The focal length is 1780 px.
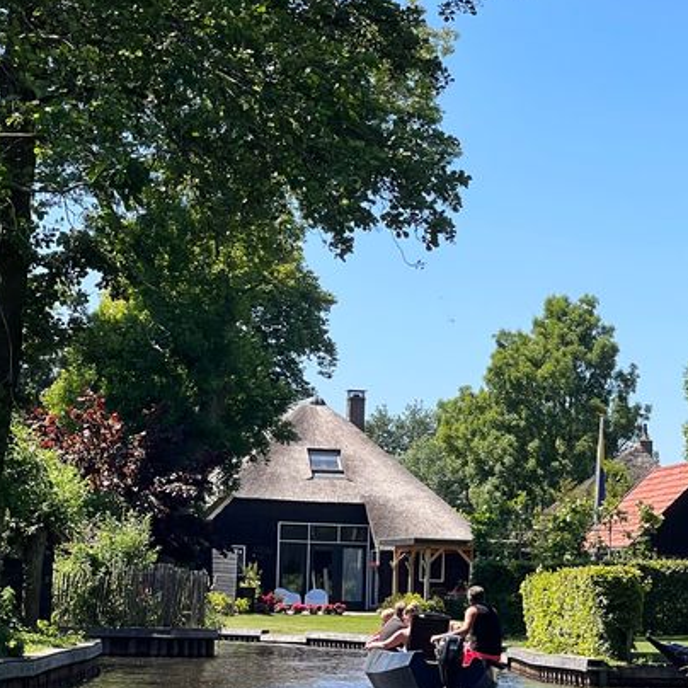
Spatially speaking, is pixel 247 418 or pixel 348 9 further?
pixel 247 418

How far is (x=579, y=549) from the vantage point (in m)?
43.1

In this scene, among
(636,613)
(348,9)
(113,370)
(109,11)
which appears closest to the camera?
(109,11)

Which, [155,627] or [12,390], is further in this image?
[155,627]

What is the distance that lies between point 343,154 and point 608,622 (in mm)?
13679

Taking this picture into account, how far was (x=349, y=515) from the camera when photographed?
223ft

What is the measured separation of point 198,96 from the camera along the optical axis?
2267 centimetres

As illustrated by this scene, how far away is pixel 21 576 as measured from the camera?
39.9 meters

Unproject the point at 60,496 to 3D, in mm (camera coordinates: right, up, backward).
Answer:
(-5365, -2884, -34044)

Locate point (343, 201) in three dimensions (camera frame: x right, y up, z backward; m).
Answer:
(-0.01, 1.95, -24.38)

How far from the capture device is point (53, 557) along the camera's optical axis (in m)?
42.3

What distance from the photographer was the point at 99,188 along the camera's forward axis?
843 inches

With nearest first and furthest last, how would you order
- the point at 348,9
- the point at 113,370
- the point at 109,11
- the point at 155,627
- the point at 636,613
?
the point at 109,11 < the point at 348,9 < the point at 636,613 < the point at 155,627 < the point at 113,370

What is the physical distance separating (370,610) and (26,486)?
39311 mm

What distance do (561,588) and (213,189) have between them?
1582 centimetres

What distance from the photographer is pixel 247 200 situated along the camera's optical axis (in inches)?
995

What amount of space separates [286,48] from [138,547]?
21773 millimetres

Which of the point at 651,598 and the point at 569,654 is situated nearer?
the point at 569,654

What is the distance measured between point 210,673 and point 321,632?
13.8 m

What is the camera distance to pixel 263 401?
5590 centimetres

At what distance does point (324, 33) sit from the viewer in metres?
25.7

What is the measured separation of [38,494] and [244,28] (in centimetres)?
1234

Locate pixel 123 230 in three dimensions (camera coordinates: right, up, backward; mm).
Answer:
(-2883, 1483, -23426)
